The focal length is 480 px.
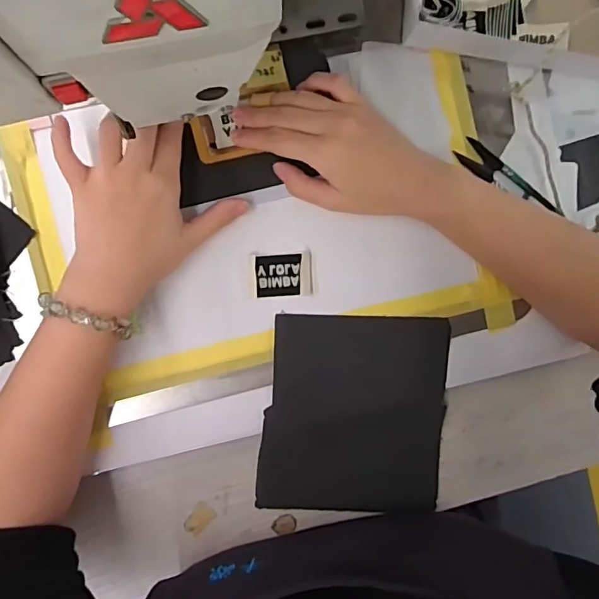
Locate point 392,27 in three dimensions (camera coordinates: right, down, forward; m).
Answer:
(0.074, -0.217, 0.381)

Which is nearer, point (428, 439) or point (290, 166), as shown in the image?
point (290, 166)

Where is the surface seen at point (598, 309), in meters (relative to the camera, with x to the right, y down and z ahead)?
(0.212, 0.007, 0.339)

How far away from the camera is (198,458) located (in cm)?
39.2

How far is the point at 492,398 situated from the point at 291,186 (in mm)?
249

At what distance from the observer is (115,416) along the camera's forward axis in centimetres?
36.8

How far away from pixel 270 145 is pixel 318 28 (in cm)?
10.1

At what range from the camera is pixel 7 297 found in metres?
0.358

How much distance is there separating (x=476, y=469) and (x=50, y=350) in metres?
0.355

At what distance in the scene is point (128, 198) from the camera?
1.071 ft

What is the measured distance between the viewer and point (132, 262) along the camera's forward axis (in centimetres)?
33.0

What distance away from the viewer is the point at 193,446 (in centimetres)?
37.9

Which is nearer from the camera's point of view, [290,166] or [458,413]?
[290,166]

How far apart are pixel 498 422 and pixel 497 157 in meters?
0.225

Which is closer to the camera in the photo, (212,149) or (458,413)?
(212,149)

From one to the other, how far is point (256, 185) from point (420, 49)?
0.171 meters

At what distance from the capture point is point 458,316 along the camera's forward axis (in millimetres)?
392

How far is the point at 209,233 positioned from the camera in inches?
13.86

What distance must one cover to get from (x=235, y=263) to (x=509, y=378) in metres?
0.252

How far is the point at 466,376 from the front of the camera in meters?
0.396

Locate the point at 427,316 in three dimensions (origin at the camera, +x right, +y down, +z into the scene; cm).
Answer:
(10.3, 1.4, 38.5)
